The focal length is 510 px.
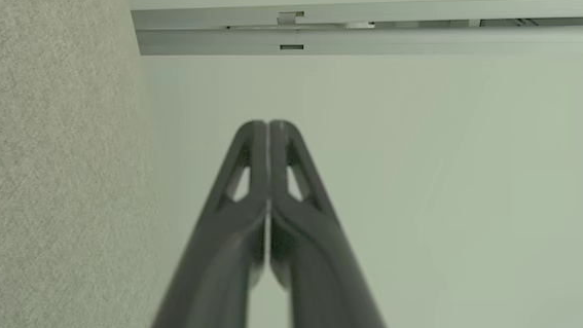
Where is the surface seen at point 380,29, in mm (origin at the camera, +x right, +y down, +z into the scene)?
(133, -199, 722)

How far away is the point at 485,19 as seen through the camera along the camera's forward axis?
0.728 meters

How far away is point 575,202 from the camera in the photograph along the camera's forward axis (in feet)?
3.029

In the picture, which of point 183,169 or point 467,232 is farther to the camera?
point 467,232

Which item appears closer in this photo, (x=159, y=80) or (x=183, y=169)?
(x=159, y=80)

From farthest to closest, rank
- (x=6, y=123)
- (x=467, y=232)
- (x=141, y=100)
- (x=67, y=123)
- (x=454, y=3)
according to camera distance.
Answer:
(x=467, y=232) → (x=454, y=3) → (x=141, y=100) → (x=67, y=123) → (x=6, y=123)

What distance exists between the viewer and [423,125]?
0.823m

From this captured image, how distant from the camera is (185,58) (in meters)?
0.742

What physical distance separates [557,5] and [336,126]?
360 mm

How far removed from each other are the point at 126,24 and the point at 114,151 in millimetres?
109

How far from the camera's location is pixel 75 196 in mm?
291

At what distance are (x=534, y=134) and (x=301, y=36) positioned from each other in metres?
0.416

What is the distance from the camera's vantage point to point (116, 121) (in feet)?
1.158

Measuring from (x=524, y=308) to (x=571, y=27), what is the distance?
0.649 m

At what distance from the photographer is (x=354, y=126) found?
2.709 ft

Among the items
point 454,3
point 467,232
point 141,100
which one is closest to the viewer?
point 141,100

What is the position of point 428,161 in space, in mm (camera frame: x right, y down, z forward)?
(234, -7, 870)

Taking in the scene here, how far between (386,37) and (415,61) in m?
0.062

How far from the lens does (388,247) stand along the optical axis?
1.010 metres

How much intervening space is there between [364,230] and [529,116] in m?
0.355

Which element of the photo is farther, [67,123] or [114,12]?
[114,12]

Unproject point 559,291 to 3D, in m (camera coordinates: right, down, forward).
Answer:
(0.549, 0.257, 1.081)

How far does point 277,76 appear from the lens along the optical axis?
763 millimetres
